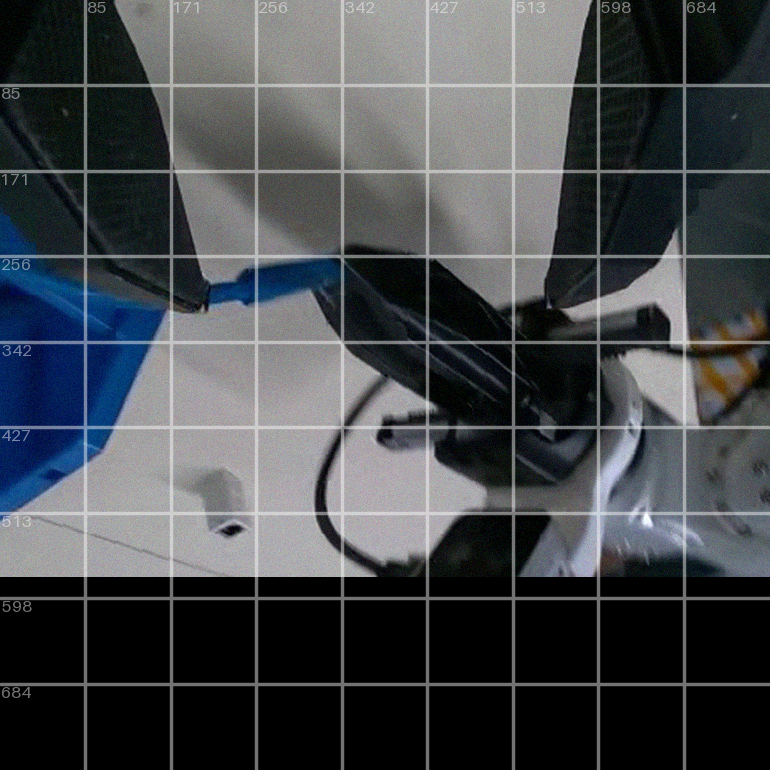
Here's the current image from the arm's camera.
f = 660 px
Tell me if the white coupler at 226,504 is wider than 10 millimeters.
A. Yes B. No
A. Yes
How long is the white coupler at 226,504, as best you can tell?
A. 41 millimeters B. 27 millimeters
A. 41 millimeters
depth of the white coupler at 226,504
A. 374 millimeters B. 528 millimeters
A. 374 millimeters
